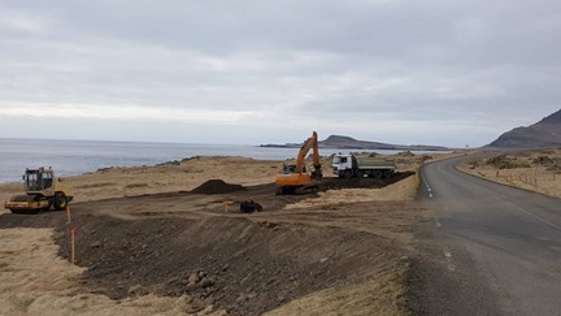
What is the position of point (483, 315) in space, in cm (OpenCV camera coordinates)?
(302, 234, 817)

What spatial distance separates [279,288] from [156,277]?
536cm

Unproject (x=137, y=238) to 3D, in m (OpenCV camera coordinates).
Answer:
(-5.59, 3.15, 21.61)

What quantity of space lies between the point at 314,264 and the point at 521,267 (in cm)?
483

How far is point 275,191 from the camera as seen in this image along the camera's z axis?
39060 mm

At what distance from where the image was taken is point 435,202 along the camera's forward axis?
28.1 m

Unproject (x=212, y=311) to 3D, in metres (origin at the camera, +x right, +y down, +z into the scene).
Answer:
(-1.57, 3.54, 12.72)

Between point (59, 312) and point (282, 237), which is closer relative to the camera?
point (59, 312)

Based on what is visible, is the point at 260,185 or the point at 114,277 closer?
the point at 114,277

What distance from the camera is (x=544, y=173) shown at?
64087mm

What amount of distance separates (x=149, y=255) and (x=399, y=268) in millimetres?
10795

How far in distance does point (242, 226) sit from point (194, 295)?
4919 millimetres

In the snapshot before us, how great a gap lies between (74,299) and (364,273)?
26.0 ft

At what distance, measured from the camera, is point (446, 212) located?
22.9 m

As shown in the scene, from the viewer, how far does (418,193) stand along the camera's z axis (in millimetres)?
34833

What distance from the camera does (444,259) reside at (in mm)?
12372

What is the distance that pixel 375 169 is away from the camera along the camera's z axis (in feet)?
181

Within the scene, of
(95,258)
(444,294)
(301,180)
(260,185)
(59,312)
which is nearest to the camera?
(444,294)

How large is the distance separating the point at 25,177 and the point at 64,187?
2235 mm

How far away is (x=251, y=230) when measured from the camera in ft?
60.1

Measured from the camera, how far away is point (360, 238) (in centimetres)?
1527

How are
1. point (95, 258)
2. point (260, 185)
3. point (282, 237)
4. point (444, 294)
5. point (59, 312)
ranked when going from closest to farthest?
point (444, 294) → point (59, 312) → point (282, 237) → point (95, 258) → point (260, 185)

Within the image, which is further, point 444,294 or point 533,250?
point 533,250
